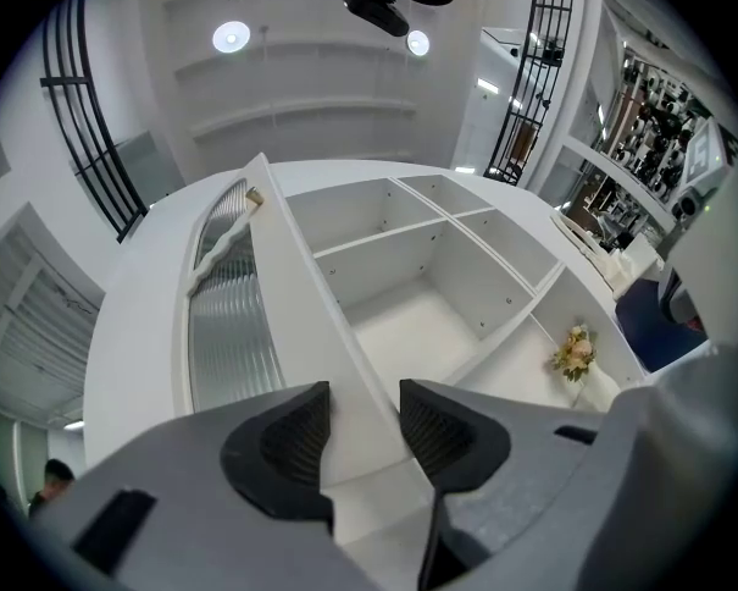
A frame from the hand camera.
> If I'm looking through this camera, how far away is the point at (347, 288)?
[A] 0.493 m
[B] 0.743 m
A
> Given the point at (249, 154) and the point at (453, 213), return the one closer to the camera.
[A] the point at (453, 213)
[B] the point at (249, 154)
A
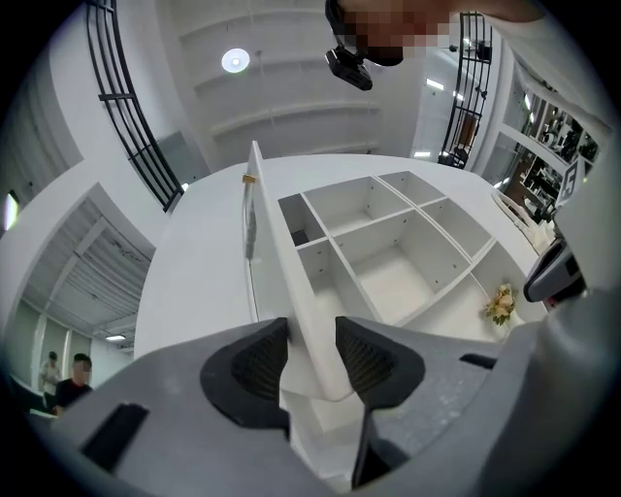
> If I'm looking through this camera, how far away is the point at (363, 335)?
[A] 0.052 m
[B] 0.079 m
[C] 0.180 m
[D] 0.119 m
B
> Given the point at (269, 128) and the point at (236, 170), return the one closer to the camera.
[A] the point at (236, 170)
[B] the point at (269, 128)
A
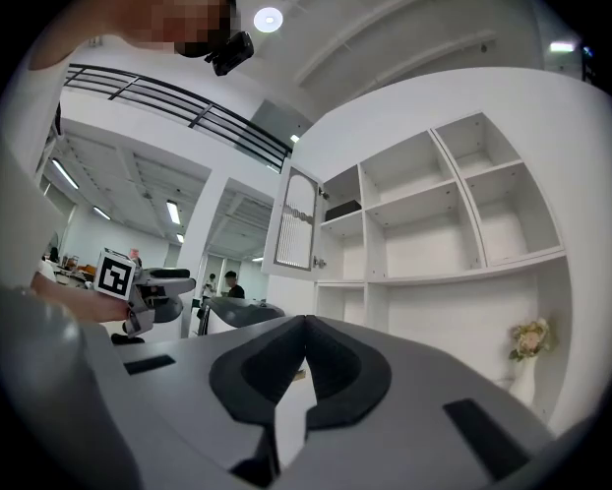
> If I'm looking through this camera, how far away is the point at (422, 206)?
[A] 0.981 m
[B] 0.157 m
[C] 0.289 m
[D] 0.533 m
D
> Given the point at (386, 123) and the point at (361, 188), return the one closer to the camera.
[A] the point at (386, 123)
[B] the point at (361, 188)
B
